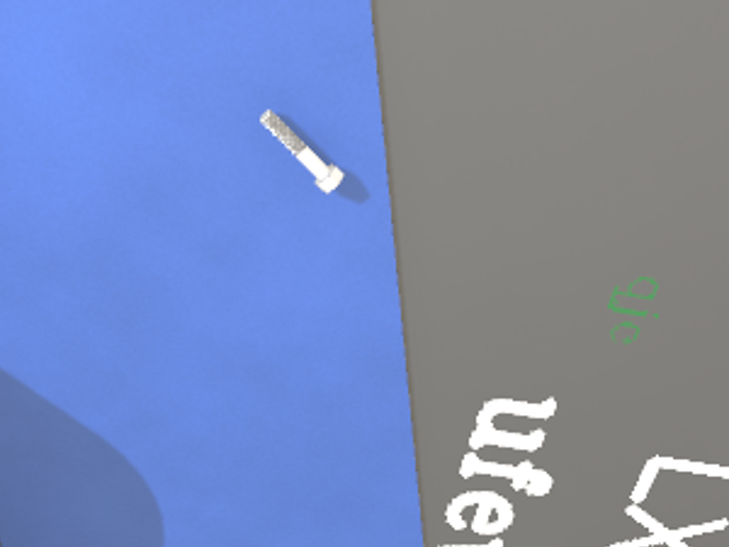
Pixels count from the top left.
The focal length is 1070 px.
What's the depth of the bolt at column 302, row 151 in this frame? No need to be exact.
Answer:
20 cm
Is the spot at column 581, row 540 at a shallower depth than the spot at column 407, row 137?
Answer:
nope
please estimate depth for the spot at column 397, row 348
No need to be exact.
Answer:
23 cm
